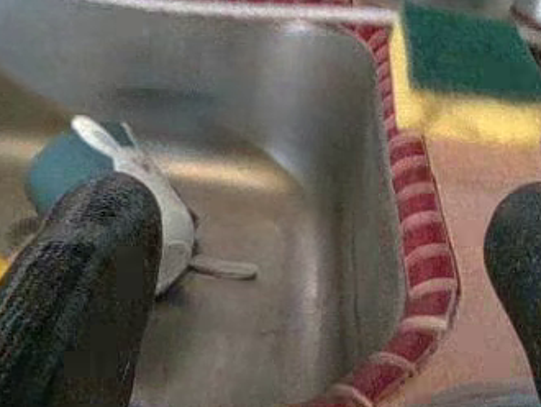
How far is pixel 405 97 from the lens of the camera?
31.0 centimetres

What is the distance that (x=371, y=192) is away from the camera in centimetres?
32.6

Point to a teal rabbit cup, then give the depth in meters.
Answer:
(61, 169), 0.400 meters

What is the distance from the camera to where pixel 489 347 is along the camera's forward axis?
21.1cm

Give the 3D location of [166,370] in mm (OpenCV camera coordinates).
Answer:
(-59, 95, 387)

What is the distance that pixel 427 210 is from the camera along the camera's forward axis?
0.27 meters

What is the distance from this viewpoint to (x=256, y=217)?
0.48m

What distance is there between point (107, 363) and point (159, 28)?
392 millimetres

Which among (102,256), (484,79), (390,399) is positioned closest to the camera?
(102,256)

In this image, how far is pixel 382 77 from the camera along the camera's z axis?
0.35 metres

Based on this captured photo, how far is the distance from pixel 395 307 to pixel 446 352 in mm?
29

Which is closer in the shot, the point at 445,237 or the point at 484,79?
the point at 445,237

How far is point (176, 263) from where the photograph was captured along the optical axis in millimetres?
408

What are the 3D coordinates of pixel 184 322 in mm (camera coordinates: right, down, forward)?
(-53, 73, 416)

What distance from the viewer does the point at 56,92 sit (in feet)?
1.59

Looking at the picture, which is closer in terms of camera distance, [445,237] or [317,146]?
[445,237]

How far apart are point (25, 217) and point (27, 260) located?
0.42 meters

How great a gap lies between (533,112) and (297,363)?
0.19m
